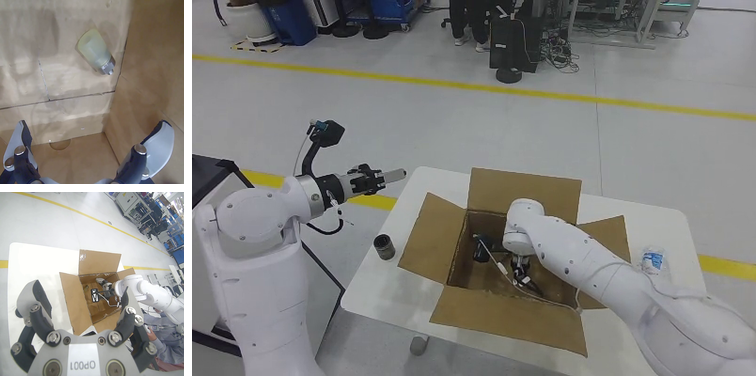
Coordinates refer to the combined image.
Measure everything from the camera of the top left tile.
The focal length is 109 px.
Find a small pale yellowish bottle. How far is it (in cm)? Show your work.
Position in the image: (95, 53)
Endpoints: (87, 63), (106, 45)
Span in pixels = sqrt((106 - 87)^2 + (63 - 45)^2) = 26 px
Real span: about 3.1 cm
Distance = focal length * real span / span in pixels = 109 * 3.1 / 26 = 13.0 cm
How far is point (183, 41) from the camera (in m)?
0.075
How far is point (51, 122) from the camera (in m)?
0.210
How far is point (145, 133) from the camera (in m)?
0.134
